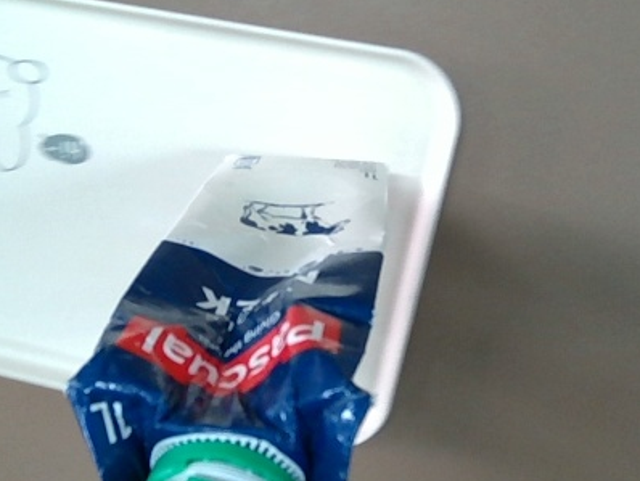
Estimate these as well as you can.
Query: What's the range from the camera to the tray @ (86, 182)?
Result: About 33.5cm
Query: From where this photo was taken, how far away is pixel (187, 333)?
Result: About 11.8cm
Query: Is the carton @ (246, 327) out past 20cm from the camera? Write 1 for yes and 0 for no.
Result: 0
